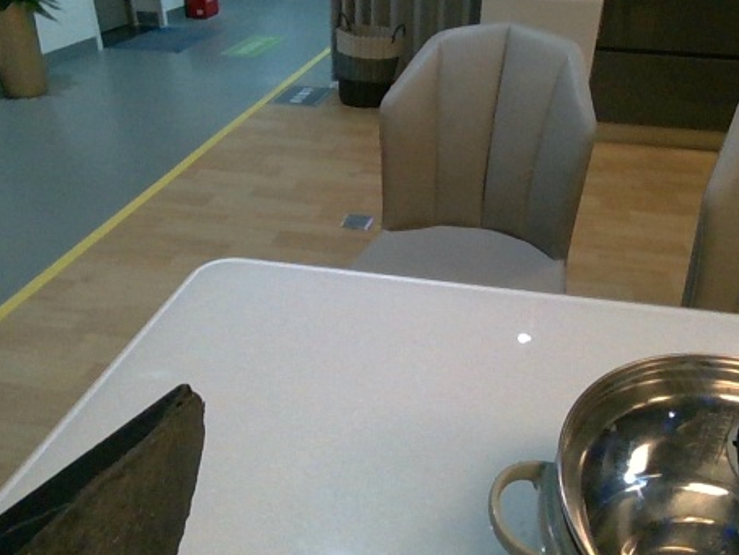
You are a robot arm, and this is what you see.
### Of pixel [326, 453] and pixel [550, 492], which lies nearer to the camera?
pixel [550, 492]

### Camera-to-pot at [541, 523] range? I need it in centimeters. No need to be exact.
36

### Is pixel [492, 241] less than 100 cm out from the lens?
no

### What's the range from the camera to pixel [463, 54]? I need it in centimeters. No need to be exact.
135

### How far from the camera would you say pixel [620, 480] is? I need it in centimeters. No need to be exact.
42

